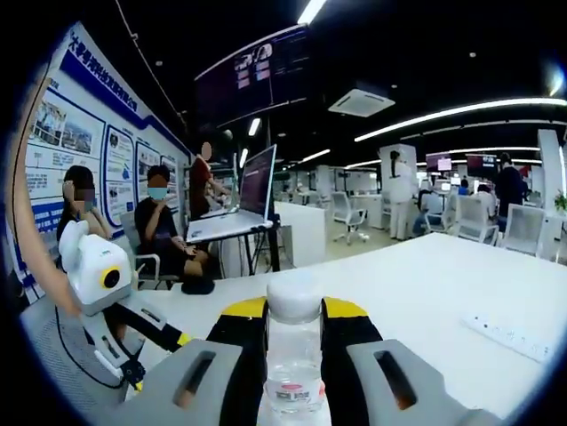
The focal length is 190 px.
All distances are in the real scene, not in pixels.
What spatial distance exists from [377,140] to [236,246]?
5.024 m

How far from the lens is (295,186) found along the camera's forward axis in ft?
17.655

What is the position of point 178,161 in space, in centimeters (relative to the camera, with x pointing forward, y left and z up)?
(402.0, 262.6, 128.4)

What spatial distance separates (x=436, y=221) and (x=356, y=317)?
10.012 feet

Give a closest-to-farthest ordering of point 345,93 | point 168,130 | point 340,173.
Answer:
1. point 345,93
2. point 168,130
3. point 340,173

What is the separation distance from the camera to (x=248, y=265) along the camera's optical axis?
64.83 inches

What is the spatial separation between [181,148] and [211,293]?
16.398 ft

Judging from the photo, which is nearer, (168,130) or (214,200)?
(214,200)

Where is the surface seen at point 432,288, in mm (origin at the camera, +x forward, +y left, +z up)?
(326, -365, -186)

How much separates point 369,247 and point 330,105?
2.591 metres

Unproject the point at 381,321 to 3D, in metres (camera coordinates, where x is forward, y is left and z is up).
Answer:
(0.276, -0.183, -0.205)

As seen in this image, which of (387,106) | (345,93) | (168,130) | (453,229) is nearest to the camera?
(453,229)

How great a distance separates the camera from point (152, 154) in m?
2.501

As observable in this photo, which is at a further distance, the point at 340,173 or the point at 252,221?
the point at 340,173

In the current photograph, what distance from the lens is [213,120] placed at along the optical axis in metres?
0.688

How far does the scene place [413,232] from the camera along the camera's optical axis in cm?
271.8

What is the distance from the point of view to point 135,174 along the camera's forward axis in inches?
76.36

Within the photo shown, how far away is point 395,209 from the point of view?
295.1cm

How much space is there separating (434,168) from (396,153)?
0.785 metres

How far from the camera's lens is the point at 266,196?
570 millimetres

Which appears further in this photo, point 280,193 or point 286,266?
point 280,193

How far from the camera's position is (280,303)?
0.091 m

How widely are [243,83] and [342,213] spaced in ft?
9.613
